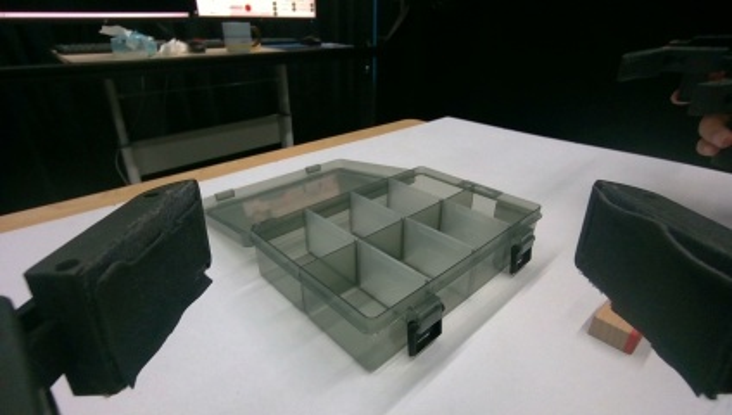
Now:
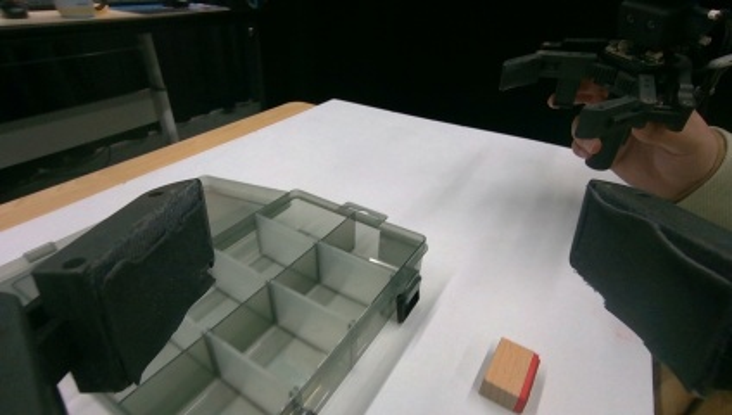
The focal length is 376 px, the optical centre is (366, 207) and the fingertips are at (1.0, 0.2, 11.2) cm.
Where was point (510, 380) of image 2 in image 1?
[621, 322]
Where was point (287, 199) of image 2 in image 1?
[412, 174]
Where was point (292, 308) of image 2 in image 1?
[421, 242]
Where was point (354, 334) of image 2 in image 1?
[476, 260]
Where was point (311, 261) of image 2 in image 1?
[435, 214]
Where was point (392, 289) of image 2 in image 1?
[508, 238]
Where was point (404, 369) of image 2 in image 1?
[515, 307]
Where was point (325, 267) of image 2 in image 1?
[446, 222]
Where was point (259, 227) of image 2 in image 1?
[390, 188]
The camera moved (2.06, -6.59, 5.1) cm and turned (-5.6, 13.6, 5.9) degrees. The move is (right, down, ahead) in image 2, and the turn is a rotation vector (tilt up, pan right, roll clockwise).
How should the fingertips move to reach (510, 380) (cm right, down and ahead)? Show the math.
Match in image 1: (621, 322)
Lens distortion: small
Corrected for the turn = (621, 322) rotated by (5.6, -13.6, -5.9) degrees = (510, 253)
Shift in y = 253 − 380 = -127 px
Pixels from centre = 253 − 207 = 46 px
Depth = (focal length × move down − pixels from centre × move ahead) ÷ shift = (376 × (-6.59) − 46 × 5.1) ÷ (-127) = (-2477.84 − 234.6) ÷ (-127) = -2712.44 ÷ (-127) = 21.4 cm
Right of the camera = (x − centre x) × depth ÷ focal length = (510 − 366) × 21.4 ÷ 376 = 8.2 cm
Down from the camera = (y − centre y) × depth ÷ focal length = (380 − 207) × 21.4 ÷ 376 = 9.8 cm
From the fingertips = (right, down, depth) − fingertips = (8.2, 9.8, 21.4) − (1.0, 0.2, 11.2) = (7.2, 9.6, 10.2) cm
Between the fingers? no
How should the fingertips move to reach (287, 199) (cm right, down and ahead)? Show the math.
Match in image 1: (412, 174)
Lens distortion: small
Corrected for the turn = (412, 174) rotated by (5.6, -13.6, -5.9) degrees = (317, 136)
Shift in y = 136 − 199 = -63 px
Pixels from centre = 136 − 207 = -71 px
Depth = (focal length × move down − pixels from centre × move ahead) ÷ shift = (376 × (-6.59) − (-71) × 5.1) ÷ (-63) = (-2477.84 − (-362.1)) ÷ (-63) = -2115.74 ÷ (-63) = 33.6 cm
Right of the camera = (x − centre x) × depth ÷ focal length = (287 − 366) × 33.6 ÷ 376 = -7.1 cm
Down from the camera = (y − centre y) × depth ÷ focal length = (199 − 207) × 33.6 ÷ 376 = -0.7 cm
From the fingertips = (right, down, depth) − fingertips = (-7.1, -0.7, 33.6) − (1.0, 0.2, 11.2) = (-8.1, -0.9, 22.4) cm
Between the fingers? no
